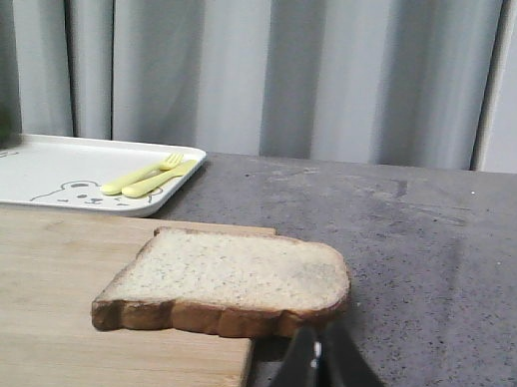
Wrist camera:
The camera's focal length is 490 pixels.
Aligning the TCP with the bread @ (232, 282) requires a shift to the left.
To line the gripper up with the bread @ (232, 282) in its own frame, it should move 5.4 centimetres to the left and 6.2 centimetres down.
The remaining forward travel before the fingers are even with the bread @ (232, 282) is 16.4 centimetres.
